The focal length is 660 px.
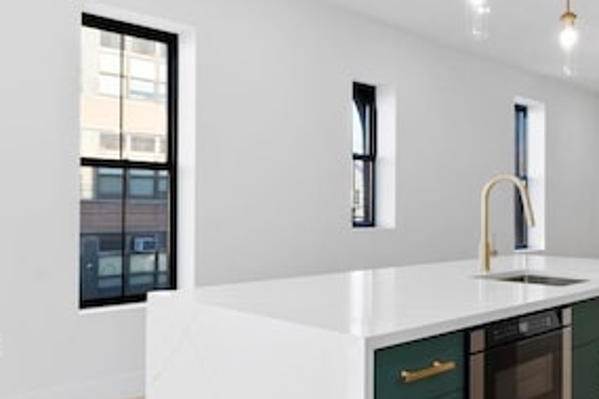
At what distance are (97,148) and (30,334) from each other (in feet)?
3.63

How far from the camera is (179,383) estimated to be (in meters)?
1.89

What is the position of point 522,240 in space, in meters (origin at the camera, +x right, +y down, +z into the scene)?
(2.57, 0.47, 7.46)

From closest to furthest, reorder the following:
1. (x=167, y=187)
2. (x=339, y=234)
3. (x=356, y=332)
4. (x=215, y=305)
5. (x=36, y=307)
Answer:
1. (x=356, y=332)
2. (x=215, y=305)
3. (x=36, y=307)
4. (x=167, y=187)
5. (x=339, y=234)

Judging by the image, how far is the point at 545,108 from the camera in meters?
7.59

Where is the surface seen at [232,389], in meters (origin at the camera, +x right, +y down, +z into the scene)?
(-0.17, 0.49, 1.70)

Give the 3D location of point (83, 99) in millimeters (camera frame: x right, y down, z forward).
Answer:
(-1229, -568, 3877)

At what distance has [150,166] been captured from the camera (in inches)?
162

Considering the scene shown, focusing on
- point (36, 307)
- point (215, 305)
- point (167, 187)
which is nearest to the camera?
point (215, 305)

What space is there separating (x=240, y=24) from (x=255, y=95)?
0.47m

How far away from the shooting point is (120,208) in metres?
4.01

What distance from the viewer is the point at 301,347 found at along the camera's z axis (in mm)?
1505

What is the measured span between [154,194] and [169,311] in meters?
2.30

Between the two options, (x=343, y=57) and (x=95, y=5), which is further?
(x=343, y=57)

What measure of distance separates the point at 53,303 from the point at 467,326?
259 centimetres

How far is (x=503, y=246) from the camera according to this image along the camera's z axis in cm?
676

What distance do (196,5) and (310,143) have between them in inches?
49.1

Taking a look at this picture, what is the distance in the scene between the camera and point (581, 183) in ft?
27.1

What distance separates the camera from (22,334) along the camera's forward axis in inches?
136

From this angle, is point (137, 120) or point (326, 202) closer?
point (137, 120)

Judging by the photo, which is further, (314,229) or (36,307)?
(314,229)

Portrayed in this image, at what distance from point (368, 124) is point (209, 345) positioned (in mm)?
4107

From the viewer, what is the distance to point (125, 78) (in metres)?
4.07
